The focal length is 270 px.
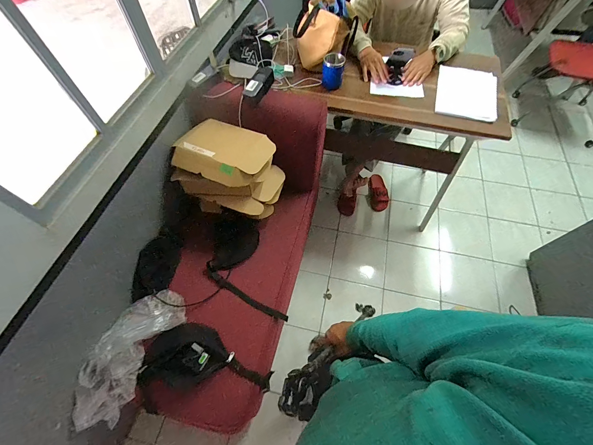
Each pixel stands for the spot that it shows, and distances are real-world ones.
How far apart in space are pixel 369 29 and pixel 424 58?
1.330ft

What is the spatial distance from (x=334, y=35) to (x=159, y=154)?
0.792m

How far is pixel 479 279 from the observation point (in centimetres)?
157.0

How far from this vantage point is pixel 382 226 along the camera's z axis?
1647 millimetres

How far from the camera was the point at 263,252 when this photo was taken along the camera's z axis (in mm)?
1149

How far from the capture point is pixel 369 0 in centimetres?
121.2

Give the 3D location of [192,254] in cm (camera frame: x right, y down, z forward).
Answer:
(-40.7, 12.5, 106.4)

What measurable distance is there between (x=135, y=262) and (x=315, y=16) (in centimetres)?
113.8

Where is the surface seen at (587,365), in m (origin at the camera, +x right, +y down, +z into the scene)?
(0.210, 0.103, 0.195)

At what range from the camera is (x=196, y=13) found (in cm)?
100.5

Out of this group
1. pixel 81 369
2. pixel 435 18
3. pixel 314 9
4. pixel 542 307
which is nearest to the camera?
pixel 81 369

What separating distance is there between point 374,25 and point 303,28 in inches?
17.88

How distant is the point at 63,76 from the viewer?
0.621 meters

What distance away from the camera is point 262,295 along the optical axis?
112.5 centimetres

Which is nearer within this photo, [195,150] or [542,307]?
[195,150]

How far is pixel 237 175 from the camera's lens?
909 mm

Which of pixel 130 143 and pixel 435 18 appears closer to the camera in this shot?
pixel 130 143

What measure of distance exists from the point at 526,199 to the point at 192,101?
1995 mm

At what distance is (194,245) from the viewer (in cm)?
106.7

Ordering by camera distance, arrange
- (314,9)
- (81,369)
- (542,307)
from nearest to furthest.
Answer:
(81,369) → (314,9) → (542,307)

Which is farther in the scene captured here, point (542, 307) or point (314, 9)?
point (542, 307)

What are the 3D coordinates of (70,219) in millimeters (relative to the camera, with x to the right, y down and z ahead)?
(-592, -8, 711)

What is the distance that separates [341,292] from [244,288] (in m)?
0.672
